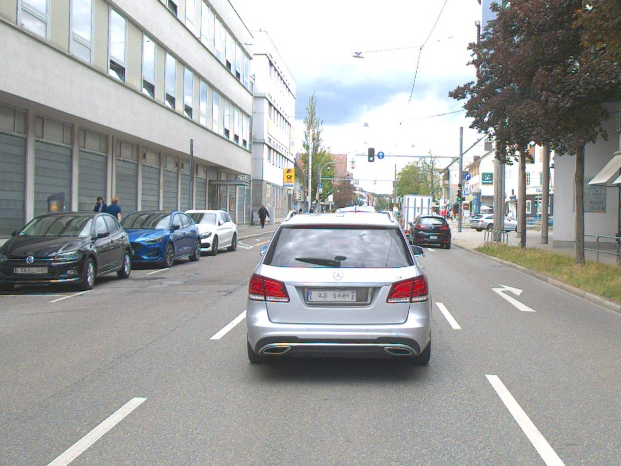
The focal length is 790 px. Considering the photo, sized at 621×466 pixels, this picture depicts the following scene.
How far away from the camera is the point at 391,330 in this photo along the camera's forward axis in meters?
6.85

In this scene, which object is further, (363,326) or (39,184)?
(39,184)

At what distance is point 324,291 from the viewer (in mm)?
7008

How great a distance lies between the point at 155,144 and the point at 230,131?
17297 millimetres

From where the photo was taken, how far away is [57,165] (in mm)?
24847

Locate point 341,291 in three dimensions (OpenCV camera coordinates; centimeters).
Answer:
(28, 50, 698)

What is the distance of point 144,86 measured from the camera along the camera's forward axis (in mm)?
30899

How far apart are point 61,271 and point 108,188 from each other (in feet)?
50.1

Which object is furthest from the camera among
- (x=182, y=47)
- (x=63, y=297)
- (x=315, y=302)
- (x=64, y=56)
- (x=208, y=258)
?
(x=182, y=47)

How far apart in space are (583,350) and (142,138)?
23.9 m

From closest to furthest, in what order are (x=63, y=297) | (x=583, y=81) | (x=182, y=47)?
(x=63, y=297) → (x=583, y=81) → (x=182, y=47)

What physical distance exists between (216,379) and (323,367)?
0.97 m

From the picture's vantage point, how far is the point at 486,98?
3160 centimetres

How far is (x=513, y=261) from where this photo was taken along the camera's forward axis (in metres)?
23.8

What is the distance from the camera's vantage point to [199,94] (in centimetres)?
4059

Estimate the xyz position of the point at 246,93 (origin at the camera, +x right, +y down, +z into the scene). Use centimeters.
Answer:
(-436, -920, 5459)

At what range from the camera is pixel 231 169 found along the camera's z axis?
50563mm

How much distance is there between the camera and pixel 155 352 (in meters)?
8.62

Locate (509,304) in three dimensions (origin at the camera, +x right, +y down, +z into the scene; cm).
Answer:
(346, 119, 1346)

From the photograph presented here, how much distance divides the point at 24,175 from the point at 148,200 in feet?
40.8

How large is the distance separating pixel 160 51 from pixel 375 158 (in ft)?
95.8

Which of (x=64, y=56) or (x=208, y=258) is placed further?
(x=208, y=258)

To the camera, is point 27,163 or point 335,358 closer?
point 335,358
